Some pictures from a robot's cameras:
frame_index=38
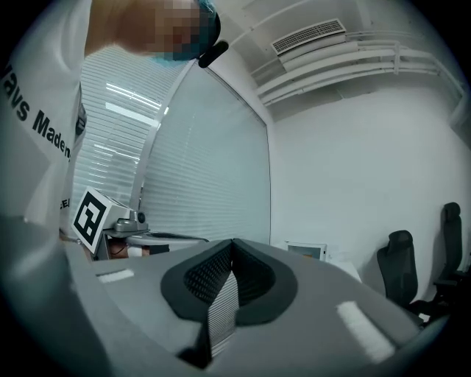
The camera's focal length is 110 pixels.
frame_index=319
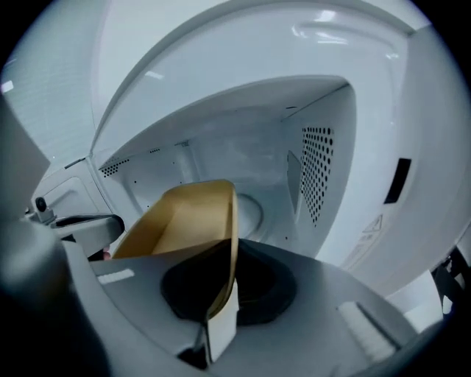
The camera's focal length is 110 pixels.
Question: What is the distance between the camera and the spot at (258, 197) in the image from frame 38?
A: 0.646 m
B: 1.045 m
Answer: B

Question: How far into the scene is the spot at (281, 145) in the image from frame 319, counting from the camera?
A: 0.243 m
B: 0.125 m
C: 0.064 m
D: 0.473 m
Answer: A

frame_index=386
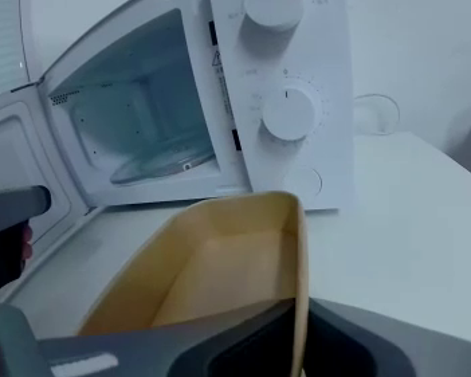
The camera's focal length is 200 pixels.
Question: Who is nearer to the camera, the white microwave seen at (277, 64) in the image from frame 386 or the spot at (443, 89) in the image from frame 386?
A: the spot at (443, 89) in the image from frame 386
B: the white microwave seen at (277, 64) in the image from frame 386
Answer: B

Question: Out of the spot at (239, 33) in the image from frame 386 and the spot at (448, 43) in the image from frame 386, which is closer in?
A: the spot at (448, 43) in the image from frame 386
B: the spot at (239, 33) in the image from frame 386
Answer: B

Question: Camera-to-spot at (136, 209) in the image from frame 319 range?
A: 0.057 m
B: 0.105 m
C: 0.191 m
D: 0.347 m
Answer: C

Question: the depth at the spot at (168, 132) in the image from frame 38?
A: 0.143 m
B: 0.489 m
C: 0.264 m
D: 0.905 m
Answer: B

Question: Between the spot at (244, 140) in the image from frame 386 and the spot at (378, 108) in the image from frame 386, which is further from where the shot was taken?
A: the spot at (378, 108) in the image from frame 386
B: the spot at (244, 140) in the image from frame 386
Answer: A

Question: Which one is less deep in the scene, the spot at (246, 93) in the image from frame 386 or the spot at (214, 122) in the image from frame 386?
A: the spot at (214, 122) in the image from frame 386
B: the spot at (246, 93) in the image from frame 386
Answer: B

